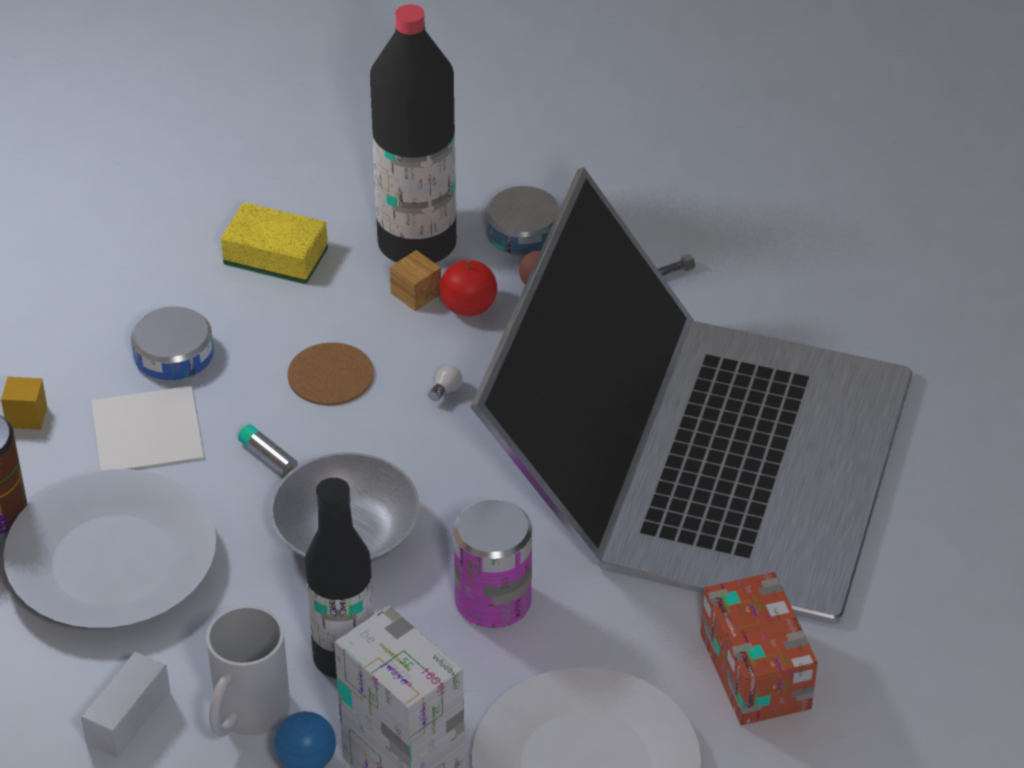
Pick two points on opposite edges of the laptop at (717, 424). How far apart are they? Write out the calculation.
True size: about 41.5 cm
Edges: (506, 328), (876, 496)
Size in pixels = sqrt((876 - 506)^2 + (496 - 328)^2) = 406 px
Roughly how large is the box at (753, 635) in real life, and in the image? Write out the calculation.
True size: about 13.3 cm
Edges: (730, 582), (787, 714)
Size in pixels = sqrt((787 - 730)^2 + (714 - 582)^2) = 144 px
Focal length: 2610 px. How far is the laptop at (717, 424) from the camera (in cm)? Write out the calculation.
Distance = focal length * true size / size in pixels = 2610 * 41.5 / 406 = 266.8 cm
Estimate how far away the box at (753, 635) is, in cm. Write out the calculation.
Distance = focal length * true size / size in pixels = 2610 * 13.3 / 144 = 241.1 cm
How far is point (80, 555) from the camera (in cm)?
255.5
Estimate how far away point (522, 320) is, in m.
2.528
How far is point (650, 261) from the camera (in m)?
2.740
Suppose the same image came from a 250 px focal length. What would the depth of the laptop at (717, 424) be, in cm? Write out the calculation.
Distance = focal length * true size / size in pixels = 250 * 41.5 / 406 = 25.6 cm
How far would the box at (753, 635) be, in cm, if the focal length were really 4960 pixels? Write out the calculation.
Distance = focal length * true size / size in pixels = 4960 * 13.3 / 144 = 458.1 cm
